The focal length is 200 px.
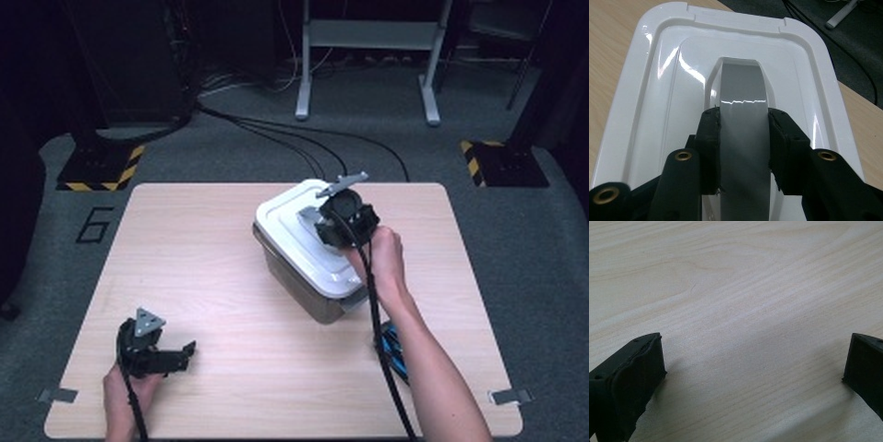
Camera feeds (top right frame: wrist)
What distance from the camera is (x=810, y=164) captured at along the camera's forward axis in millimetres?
71

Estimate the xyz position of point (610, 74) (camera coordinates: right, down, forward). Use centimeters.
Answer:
(-20.0, -5.8, 30.7)

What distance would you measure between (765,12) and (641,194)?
1573mm

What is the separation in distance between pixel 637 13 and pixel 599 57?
122 mm

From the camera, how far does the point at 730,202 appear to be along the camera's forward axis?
9.5 centimetres

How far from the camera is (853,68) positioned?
1328mm

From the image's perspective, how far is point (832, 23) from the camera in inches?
57.68

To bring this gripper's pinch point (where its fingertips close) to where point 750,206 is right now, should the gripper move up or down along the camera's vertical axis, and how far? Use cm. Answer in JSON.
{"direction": "down", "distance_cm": 4.0}

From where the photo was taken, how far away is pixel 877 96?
4.114 feet

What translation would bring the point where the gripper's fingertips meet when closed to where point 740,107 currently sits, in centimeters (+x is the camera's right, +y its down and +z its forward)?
(-0.1, -0.8, -1.0)

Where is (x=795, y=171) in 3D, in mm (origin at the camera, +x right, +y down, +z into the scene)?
(23, 24, 79)

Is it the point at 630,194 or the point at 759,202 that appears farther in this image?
the point at 759,202

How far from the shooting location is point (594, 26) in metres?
0.342

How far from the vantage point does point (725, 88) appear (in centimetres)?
11.4

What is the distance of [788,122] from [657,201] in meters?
0.062

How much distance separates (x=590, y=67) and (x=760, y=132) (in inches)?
12.94

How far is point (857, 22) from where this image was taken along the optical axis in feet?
5.145

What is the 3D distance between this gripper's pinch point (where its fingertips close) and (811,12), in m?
1.698

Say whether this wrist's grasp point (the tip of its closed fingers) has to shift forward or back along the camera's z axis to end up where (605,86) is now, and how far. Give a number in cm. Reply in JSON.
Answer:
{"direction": "forward", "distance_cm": 18.3}

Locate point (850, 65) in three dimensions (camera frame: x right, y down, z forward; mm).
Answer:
(742, -290, 1332)

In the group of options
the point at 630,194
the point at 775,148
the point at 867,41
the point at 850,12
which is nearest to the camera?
the point at 630,194

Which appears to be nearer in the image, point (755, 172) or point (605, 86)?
point (755, 172)

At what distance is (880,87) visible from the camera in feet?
4.243

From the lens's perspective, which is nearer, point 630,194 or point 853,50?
point 630,194

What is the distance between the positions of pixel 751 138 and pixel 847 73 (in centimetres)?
141.3

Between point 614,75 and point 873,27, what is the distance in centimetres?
186.7

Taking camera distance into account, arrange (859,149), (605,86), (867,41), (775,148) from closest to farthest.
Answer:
(775,148)
(605,86)
(859,149)
(867,41)
